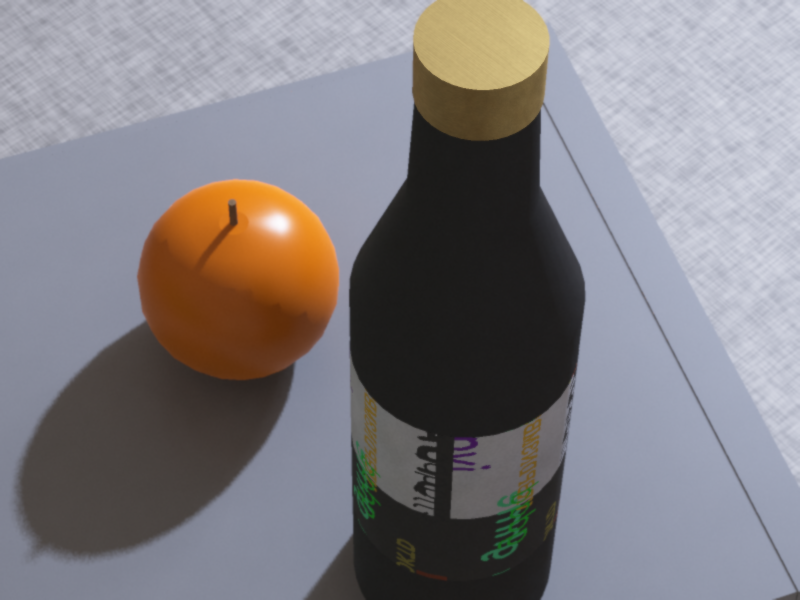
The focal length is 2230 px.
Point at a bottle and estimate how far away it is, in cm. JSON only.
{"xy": [465, 328], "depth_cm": 53.6}
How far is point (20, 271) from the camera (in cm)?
73.7
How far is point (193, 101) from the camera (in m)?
1.414
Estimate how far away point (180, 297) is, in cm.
67.3
